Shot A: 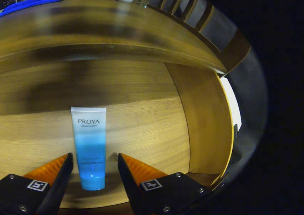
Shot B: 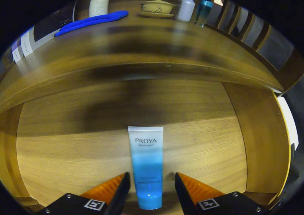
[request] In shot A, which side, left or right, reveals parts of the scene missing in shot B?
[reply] right
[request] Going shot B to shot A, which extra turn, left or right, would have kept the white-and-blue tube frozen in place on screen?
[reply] left
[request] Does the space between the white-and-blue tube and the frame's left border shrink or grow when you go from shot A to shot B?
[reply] grow
